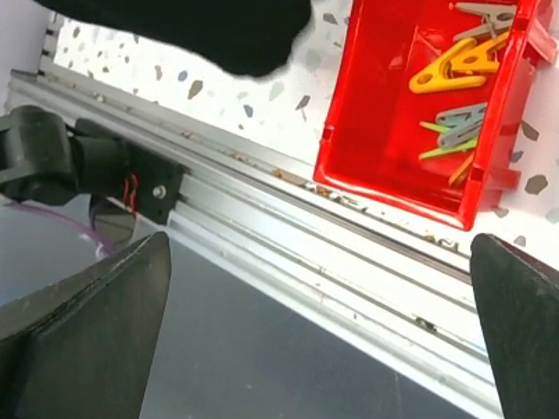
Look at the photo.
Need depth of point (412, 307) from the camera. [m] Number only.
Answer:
0.420
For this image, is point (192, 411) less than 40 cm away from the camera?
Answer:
No.
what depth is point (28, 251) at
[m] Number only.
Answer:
0.778
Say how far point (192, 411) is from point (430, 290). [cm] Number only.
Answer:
29.8
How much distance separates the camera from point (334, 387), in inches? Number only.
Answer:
18.2
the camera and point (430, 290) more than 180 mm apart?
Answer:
Yes.
